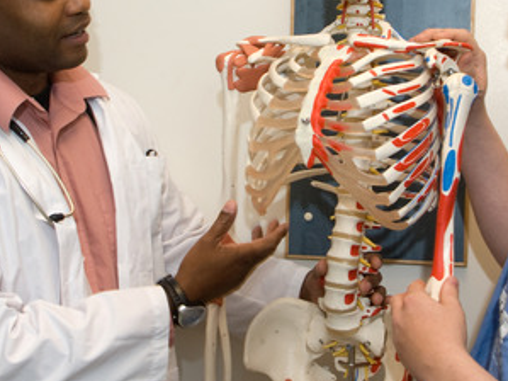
camera range to the pink collared shirt at (60, 150) (cm) = 155
farther item, the point at (92, 359) vs the point at (293, 334) = point at (293, 334)
depth reading for the rib cage at (349, 125) (cm) = 139
distant one of the point at (114, 31), the point at (0, 73) = point at (114, 31)
the rib cage at (349, 125) distance from the stethoscope at (0, 152) (cm) = 46
